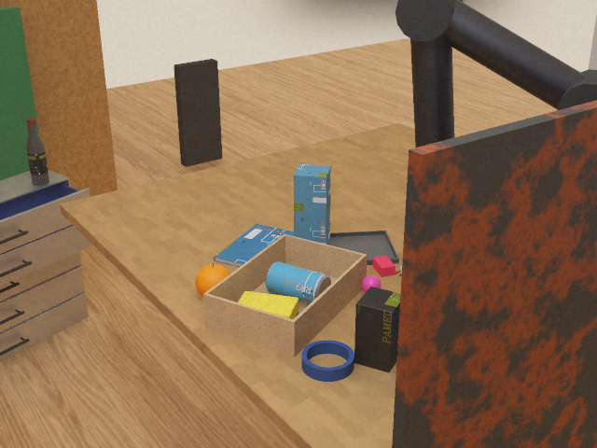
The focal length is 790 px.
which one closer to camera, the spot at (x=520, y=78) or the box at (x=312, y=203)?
The spot at (x=520, y=78)
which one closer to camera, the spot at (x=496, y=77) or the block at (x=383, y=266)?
The block at (x=383, y=266)
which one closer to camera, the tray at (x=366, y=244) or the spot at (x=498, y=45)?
The spot at (x=498, y=45)
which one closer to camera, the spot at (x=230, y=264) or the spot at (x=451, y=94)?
The spot at (x=451, y=94)
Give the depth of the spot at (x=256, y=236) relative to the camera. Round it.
1.9 m
